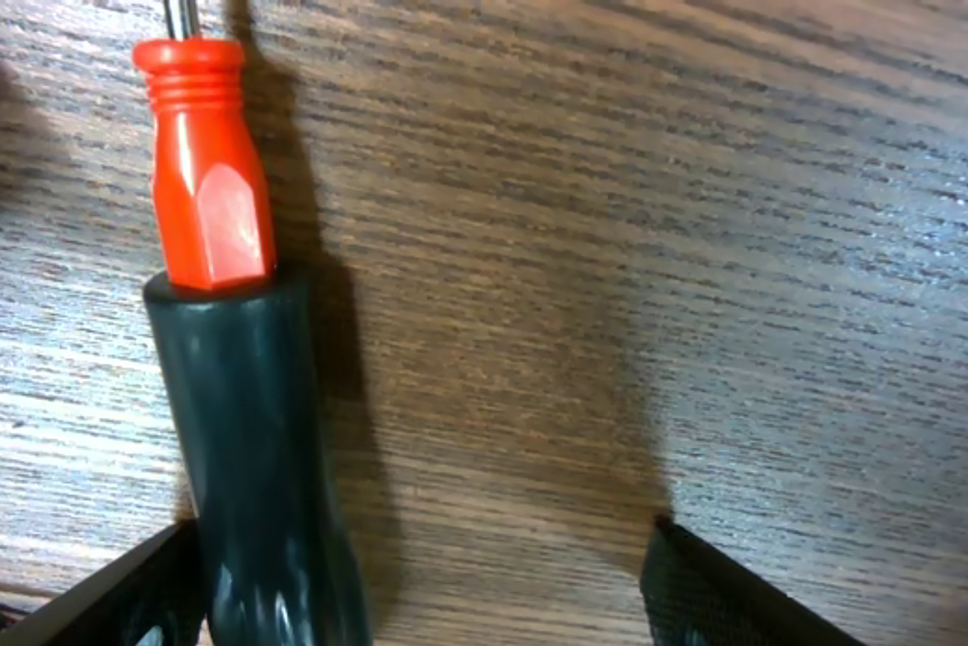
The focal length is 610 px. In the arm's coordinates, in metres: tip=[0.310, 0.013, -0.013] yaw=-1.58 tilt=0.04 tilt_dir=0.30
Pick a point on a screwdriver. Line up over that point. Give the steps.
Screwdriver: at (252, 430)
Going straight down, the gripper lands at: (424, 544)
Gap right in the picture ≈ -0.018 m
Gap up in the picture ≈ 0.032 m
Picture right, in the arm's axes = (cos(yaw), sin(yaw)) = (cos(-1.58), sin(-1.58)) = (-0.009, -1.000)
Picture up, in the arm's axes = (-sin(yaw), cos(yaw)) = (1.000, -0.009)
Move = gap right · picture right + gap up · picture up = -0.018 · (-0.009, -1.000) + 0.032 · (1.000, -0.009) = (0.032, 0.018) m
New position = tip + move = (0.310, 0.013) + (0.032, 0.018) = (0.342, 0.031) m
Distance to move = √(0.032² + 0.018²) = 0.037 m
Lined up before moving (within 0.02 m)? 0.037 ≥ 0.02, so no
